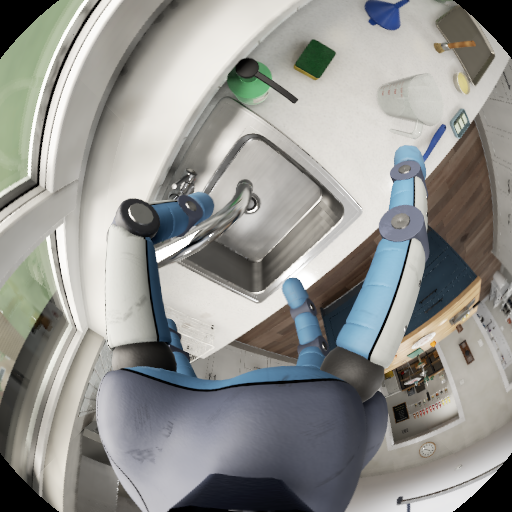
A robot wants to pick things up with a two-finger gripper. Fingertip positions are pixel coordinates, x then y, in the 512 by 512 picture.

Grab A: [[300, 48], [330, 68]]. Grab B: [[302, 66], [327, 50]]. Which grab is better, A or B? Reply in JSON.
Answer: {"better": "A", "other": "finger_hits_object"}

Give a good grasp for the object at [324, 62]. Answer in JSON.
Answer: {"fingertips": [[297, 52], [329, 70]]}

